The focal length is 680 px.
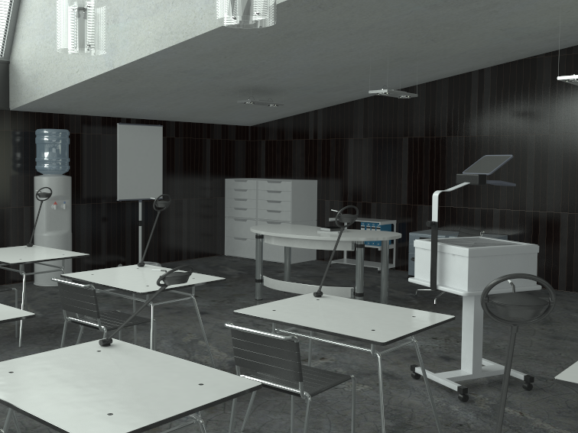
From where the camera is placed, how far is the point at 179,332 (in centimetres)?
565

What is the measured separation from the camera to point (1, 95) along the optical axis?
7.37m

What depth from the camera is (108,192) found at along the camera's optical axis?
8.57 metres

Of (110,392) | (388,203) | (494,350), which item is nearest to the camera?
(110,392)

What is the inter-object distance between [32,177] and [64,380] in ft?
19.3

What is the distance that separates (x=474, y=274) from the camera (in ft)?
13.4

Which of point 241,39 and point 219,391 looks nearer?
point 219,391

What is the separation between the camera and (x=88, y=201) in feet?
27.4

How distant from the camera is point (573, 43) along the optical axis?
7.45 metres

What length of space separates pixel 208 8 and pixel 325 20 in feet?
3.15

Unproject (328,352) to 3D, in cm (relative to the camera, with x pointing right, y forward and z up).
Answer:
(29, 516, -102)

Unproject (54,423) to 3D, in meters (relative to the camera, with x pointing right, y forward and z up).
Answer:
(-0.69, 2.00, -0.61)

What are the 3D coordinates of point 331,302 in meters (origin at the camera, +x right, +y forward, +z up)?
(0.23, 3.77, -0.47)

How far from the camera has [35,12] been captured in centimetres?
706

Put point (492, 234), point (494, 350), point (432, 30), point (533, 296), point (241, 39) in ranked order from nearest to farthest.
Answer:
point (533, 296) < point (494, 350) < point (241, 39) < point (432, 30) < point (492, 234)

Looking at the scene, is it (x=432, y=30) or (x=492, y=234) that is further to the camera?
(x=492, y=234)

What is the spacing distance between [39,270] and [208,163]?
319 centimetres

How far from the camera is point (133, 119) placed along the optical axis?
881cm

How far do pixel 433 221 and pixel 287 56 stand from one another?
2936 millimetres

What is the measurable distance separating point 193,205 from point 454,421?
6432mm

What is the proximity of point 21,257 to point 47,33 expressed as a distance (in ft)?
9.22

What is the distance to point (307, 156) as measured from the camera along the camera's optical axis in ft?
32.5

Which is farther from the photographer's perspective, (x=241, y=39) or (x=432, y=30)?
(x=432, y=30)
